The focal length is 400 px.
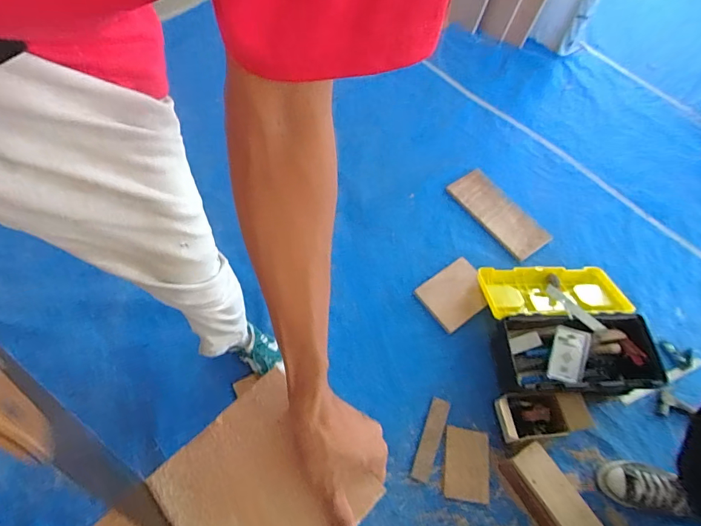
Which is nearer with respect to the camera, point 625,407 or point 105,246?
point 105,246

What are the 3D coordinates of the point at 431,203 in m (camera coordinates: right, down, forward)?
(0.308, -0.227, 1.524)

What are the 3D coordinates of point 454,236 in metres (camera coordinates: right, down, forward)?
(0.375, -0.094, 1.436)

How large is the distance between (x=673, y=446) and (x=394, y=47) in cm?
149.4

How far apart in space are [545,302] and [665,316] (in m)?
0.602

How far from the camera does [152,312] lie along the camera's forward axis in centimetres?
118.2

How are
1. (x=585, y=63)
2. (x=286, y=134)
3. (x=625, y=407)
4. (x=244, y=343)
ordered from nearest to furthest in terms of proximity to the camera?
1. (x=286, y=134)
2. (x=244, y=343)
3. (x=625, y=407)
4. (x=585, y=63)

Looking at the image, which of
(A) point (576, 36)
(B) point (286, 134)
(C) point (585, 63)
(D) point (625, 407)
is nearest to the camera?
(B) point (286, 134)

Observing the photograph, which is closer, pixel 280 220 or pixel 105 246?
pixel 280 220

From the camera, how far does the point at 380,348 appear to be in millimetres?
1231

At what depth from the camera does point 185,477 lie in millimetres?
375

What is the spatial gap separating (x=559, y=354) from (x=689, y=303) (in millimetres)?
822

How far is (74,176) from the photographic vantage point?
14.58 inches

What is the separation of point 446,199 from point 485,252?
272 millimetres

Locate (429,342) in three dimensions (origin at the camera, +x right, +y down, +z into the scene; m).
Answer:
(0.245, 0.246, 1.239)

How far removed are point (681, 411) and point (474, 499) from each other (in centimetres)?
72.6

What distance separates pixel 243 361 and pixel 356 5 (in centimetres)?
104.2

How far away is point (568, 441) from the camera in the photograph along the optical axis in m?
1.171

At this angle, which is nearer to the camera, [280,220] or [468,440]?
[280,220]

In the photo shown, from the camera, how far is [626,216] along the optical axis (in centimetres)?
155.7

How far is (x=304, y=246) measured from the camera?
31.0 centimetres

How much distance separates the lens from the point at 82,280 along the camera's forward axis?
1.163 m

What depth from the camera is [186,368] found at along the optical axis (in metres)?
1.128
